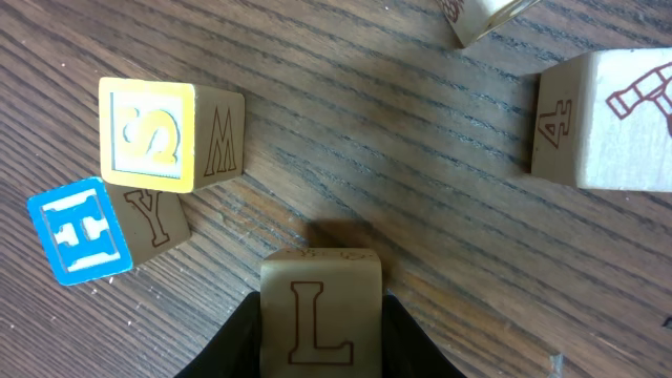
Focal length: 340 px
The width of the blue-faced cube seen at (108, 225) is 0.029 meters.
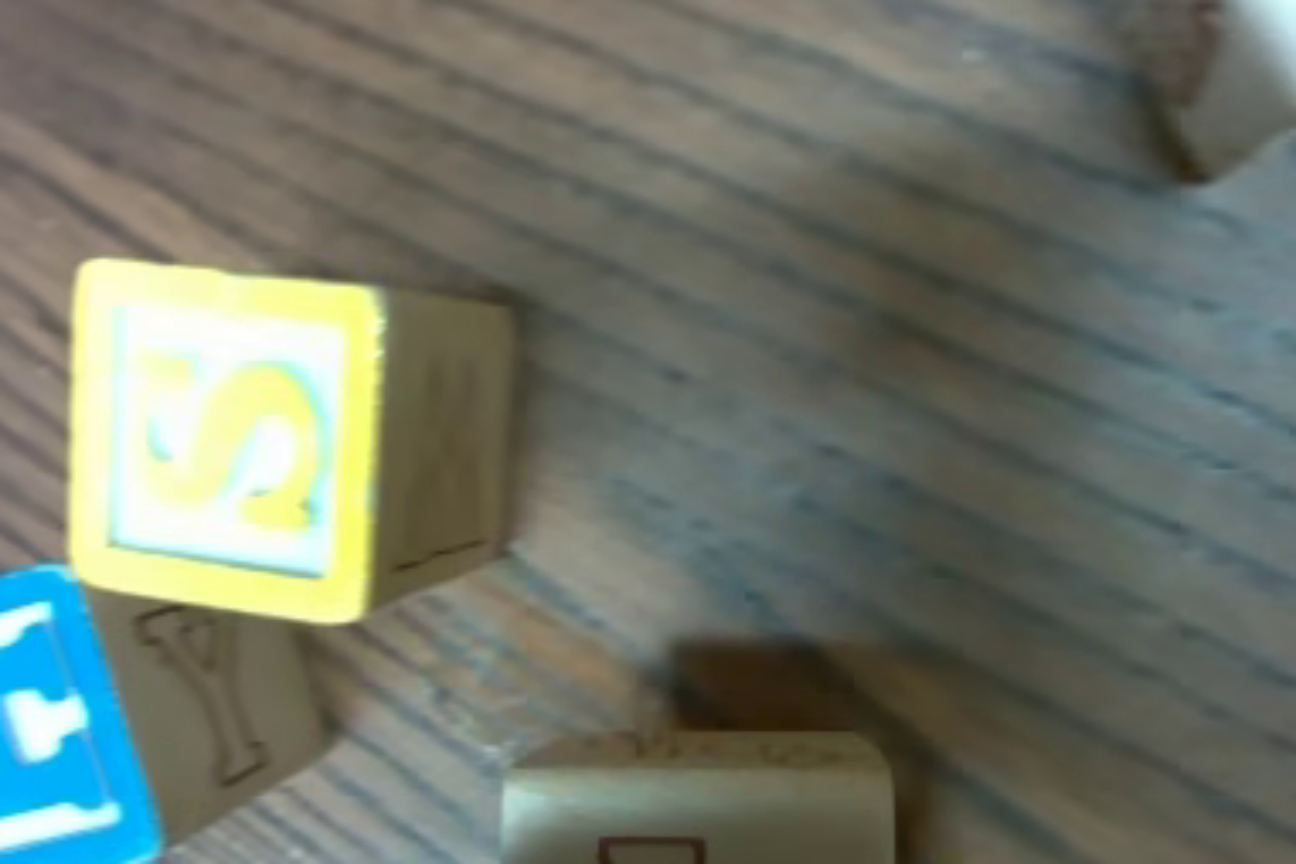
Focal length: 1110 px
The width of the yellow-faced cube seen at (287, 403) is 0.041 meters.
